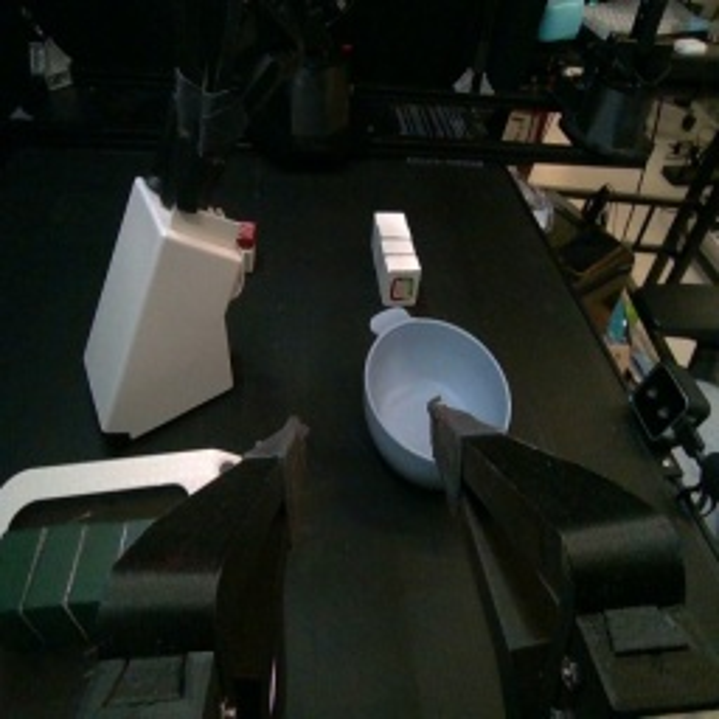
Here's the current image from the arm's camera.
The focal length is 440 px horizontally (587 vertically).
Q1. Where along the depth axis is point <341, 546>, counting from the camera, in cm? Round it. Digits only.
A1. 33

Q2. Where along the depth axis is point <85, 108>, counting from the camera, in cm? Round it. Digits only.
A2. 68

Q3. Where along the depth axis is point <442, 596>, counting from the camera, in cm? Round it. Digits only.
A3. 31

